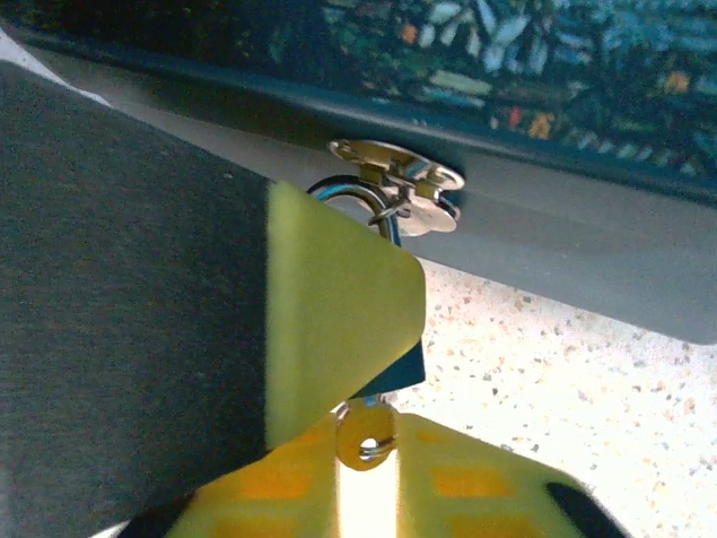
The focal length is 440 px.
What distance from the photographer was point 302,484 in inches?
2.55

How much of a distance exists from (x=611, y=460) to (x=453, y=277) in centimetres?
8.3

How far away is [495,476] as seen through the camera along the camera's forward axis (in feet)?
0.227

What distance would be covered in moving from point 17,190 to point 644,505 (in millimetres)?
190

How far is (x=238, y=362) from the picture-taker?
56 millimetres

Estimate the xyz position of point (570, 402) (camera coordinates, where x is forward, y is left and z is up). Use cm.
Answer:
(15.4, -7.5, -4.7)

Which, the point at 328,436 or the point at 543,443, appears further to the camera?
the point at 543,443

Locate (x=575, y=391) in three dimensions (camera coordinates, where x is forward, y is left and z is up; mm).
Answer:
(154, -76, -43)

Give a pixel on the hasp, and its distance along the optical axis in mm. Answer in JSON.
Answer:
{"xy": [395, 178], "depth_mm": 89}

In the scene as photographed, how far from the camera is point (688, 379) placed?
5.71 inches

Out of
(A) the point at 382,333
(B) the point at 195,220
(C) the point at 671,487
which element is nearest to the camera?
(B) the point at 195,220

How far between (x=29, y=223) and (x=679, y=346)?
0.578ft

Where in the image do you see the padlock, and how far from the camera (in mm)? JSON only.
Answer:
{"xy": [403, 372], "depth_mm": 91}

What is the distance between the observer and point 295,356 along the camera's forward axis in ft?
0.193

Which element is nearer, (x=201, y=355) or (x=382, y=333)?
(x=201, y=355)

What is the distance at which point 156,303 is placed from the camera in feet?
0.159

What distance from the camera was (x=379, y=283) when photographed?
0.238 ft

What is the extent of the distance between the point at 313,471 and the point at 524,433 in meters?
0.116

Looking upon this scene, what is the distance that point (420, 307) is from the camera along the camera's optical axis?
90 mm

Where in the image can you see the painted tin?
(540, 66)
